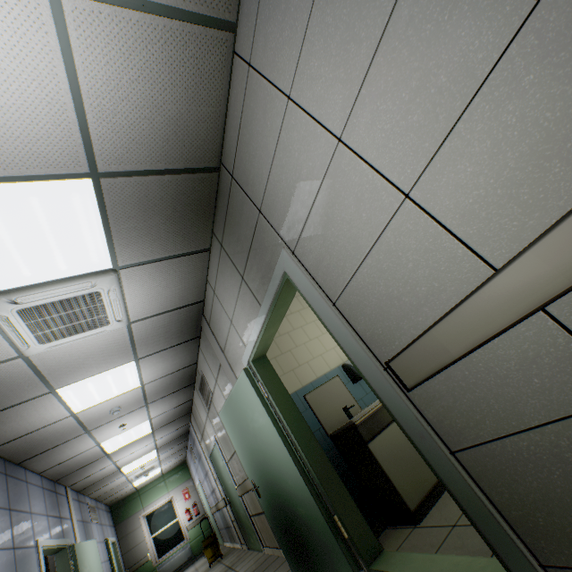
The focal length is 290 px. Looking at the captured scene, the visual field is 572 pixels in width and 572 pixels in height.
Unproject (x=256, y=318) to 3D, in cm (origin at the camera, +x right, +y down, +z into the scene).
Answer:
(-28, 32, 278)

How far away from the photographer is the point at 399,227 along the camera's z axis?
4.37 ft

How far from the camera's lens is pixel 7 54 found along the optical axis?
145 cm

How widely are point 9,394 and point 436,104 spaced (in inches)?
189

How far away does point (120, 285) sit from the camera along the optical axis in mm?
2971

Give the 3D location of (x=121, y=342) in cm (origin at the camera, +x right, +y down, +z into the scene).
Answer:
(-215, 74, 374)

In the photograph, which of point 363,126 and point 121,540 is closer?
point 363,126

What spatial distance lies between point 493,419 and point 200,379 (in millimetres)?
5324

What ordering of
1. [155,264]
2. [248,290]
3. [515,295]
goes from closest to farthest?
1. [515,295]
2. [248,290]
3. [155,264]

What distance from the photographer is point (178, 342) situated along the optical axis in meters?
4.54

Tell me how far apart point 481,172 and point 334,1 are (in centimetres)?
104

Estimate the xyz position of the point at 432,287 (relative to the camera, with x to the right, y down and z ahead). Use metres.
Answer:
(0.66, 0.01, 1.28)

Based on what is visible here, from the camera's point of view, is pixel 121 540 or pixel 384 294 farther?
pixel 121 540

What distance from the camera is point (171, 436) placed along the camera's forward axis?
8.42 meters

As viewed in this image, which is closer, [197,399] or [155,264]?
[155,264]

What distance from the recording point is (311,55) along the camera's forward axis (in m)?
1.48

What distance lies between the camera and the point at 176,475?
1234 centimetres

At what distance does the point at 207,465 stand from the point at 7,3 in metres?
8.99

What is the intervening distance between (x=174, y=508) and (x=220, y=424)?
9666mm

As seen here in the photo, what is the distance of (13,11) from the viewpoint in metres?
1.36

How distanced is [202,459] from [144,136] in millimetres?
9115

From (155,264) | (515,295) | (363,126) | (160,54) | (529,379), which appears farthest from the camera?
(155,264)

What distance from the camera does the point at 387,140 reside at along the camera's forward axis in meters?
1.27
